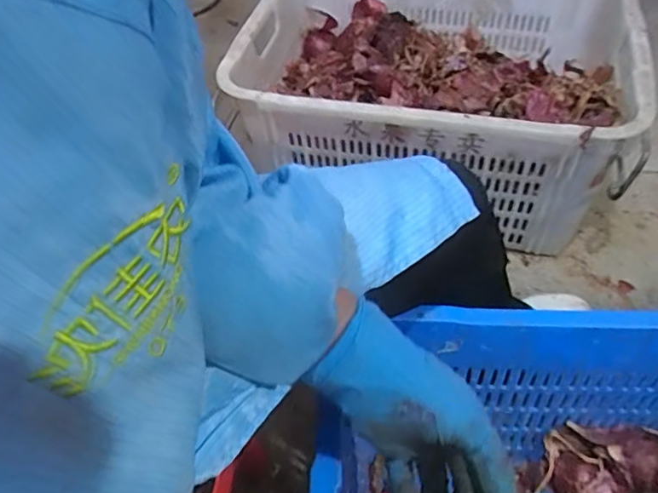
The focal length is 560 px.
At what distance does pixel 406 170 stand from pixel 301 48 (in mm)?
605

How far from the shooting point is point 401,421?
325 millimetres

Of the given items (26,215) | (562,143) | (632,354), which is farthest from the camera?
(562,143)

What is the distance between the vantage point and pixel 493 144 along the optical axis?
27.59 inches

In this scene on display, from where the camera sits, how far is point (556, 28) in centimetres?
89.6

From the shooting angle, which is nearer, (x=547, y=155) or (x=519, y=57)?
(x=547, y=155)

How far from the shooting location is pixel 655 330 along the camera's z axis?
50.5cm

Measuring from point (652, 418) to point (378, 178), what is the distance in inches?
16.98

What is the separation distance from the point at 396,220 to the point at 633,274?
577 millimetres

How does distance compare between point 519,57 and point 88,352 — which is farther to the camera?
point 519,57

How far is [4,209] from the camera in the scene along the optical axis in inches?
6.04

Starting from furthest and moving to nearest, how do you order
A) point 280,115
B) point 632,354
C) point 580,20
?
point 580,20
point 280,115
point 632,354

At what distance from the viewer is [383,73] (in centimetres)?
78.0

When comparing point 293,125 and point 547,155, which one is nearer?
point 547,155

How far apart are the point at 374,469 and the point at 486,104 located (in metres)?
0.500

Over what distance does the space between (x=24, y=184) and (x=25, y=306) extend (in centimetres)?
3.7

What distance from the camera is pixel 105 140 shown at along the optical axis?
0.166m

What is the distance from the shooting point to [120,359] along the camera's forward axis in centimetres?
19.8

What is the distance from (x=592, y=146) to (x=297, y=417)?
507mm

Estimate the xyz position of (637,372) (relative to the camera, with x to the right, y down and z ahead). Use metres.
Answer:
(0.304, 0.124, 0.558)

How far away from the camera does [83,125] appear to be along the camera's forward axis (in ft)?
0.522

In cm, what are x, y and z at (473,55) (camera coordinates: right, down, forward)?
(20.5, -27.0, 78.4)

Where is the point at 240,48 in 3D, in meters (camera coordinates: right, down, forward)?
(-0.135, -0.302, 0.842)
